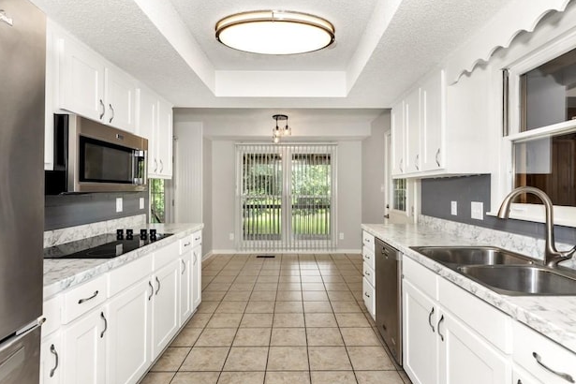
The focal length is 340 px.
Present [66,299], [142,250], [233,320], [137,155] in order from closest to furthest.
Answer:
[66,299] → [142,250] → [137,155] → [233,320]

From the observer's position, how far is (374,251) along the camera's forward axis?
9.79ft

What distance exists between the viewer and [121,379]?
1880 millimetres

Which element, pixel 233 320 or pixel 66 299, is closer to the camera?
pixel 66 299

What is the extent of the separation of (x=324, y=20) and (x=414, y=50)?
64 cm

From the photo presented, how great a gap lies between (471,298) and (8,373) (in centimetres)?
157

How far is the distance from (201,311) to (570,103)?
11.0ft

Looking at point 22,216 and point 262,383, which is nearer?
point 22,216

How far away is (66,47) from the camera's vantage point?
1.97 metres

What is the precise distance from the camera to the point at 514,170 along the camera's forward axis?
6.77 feet

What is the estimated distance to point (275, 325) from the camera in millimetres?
3141

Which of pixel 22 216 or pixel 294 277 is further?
pixel 294 277

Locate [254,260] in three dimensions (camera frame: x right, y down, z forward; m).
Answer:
(-0.59, 1.20, 5.89)

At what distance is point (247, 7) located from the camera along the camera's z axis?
7.30 ft

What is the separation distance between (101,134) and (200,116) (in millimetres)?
3419

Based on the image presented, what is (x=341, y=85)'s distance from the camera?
3428 mm

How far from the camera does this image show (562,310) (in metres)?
1.04

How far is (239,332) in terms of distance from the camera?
9.78 ft

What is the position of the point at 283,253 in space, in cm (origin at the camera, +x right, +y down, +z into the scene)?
(-9, 118, 648)

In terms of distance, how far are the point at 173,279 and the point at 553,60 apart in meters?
2.83

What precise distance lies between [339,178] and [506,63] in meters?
4.45

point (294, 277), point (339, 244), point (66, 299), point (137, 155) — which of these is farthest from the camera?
point (339, 244)

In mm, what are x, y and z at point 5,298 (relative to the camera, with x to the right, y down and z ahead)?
(-759, 285, 915)
